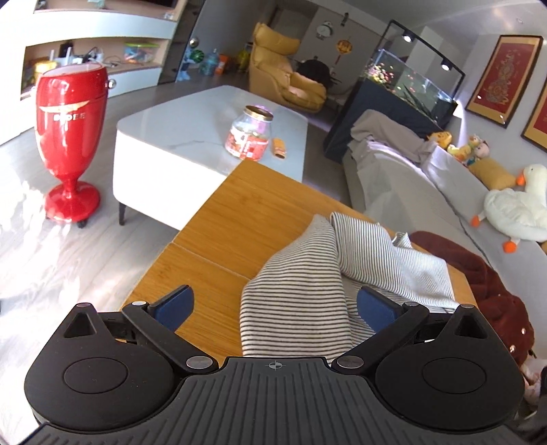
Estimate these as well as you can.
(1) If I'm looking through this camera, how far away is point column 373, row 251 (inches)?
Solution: Point column 373, row 251 sits about 13.0in away.
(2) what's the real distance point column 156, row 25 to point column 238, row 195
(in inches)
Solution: Best guess: 96.1in.
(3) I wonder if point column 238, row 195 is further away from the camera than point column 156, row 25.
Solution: no
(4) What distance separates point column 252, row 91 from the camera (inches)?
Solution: Estimated at 85.8in.
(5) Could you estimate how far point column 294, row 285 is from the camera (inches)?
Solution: Roughly 8.8in from the viewpoint.
